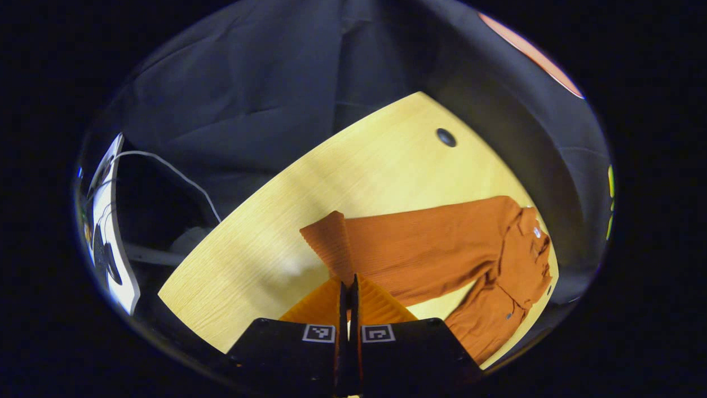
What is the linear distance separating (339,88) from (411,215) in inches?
18.11

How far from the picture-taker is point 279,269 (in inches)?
6.97

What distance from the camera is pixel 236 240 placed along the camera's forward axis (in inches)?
6.99

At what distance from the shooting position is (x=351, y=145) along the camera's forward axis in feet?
0.874

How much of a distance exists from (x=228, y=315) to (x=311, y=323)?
0.563 ft

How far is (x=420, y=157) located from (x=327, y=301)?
27.8cm

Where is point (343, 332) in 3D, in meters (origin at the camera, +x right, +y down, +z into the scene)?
(-0.005, 0.072, 0.064)

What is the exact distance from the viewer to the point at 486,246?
233 mm

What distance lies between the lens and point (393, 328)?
6.0cm

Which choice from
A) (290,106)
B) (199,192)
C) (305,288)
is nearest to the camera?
(305,288)

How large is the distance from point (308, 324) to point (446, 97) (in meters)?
0.527

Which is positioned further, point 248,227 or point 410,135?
point 410,135

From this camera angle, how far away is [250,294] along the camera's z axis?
15.6 cm

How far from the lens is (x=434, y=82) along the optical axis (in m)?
0.326

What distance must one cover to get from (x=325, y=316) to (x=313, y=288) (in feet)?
0.364

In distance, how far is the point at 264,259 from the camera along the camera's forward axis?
0.583ft

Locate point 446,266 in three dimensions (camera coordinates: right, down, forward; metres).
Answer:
(0.131, 0.107, 0.213)

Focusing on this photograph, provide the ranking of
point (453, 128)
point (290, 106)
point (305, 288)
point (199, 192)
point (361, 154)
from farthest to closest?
point (199, 192) > point (290, 106) > point (453, 128) > point (361, 154) > point (305, 288)

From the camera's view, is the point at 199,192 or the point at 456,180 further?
the point at 199,192

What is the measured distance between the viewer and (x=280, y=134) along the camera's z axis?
1.732ft

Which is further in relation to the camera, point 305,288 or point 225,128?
point 225,128

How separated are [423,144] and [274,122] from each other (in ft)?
1.426

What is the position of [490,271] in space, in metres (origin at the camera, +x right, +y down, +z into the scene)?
(0.231, 0.137, 0.215)
